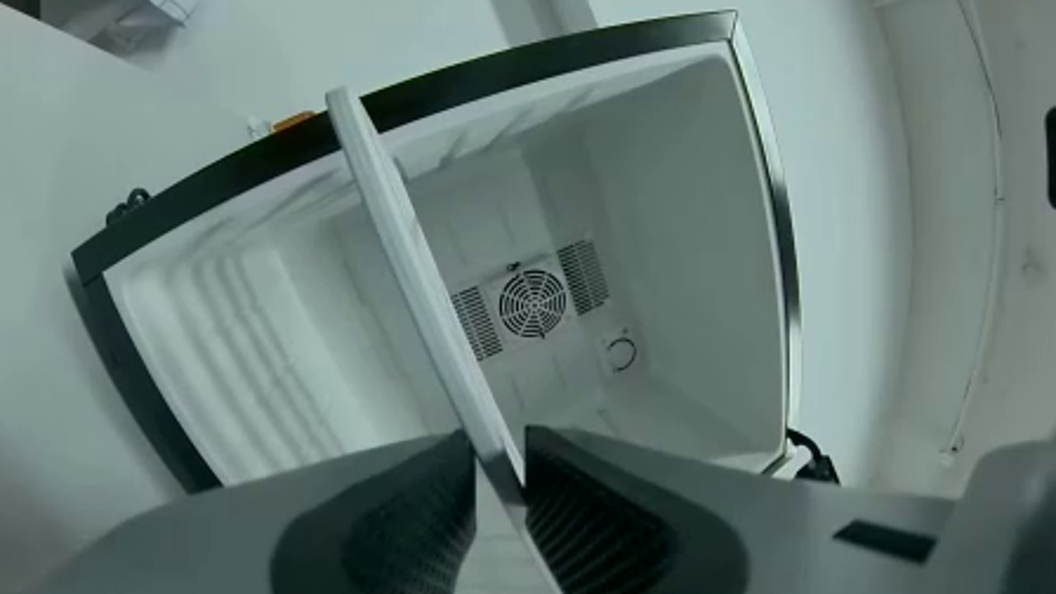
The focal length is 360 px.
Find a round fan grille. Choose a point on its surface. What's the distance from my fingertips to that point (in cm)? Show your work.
Where the fingertips would meet: at (518, 417), depth ≈ 11.0 cm
Round fan grille: at (533, 302), depth ≈ 42.0 cm
Forward = object depth − fingertip depth = 42.0 − 11.0 = 31.0 cm
Right of the fingertips ≈ 4.0 cm
Down from the fingertips ≈ 0.5 cm
Total distance = √(forward² + right² + down²) = √(31.0² + 4.0² + 0.5²) = 31.3 cm
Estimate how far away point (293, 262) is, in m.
0.354
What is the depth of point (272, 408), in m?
0.246
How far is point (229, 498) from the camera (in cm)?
5.9
